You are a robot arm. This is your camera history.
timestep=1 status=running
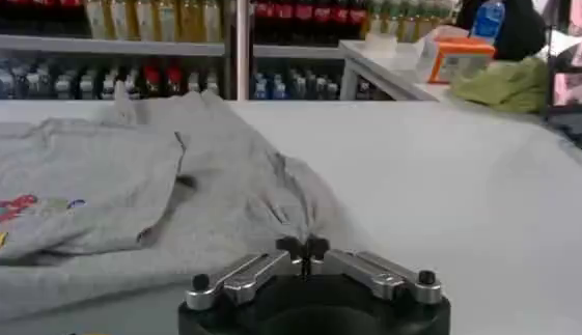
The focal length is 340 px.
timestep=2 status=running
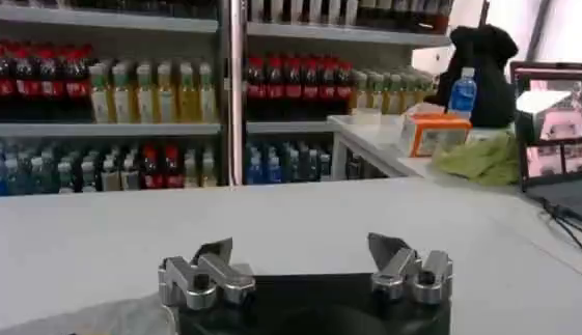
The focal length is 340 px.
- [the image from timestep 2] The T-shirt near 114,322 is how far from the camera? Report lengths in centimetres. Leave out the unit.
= 30.6
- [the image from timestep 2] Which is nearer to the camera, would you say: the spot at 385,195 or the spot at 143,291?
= spot at 143,291
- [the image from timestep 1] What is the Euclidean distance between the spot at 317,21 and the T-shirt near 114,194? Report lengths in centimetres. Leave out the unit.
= 116.3
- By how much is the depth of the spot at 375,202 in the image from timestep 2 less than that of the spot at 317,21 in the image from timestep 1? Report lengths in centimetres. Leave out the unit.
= 70.7
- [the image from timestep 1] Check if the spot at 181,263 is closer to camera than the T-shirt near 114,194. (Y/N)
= Y.
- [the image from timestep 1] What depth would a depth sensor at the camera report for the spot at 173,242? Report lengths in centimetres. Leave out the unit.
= 24.7
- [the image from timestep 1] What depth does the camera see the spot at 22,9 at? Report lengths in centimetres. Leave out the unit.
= 105.8
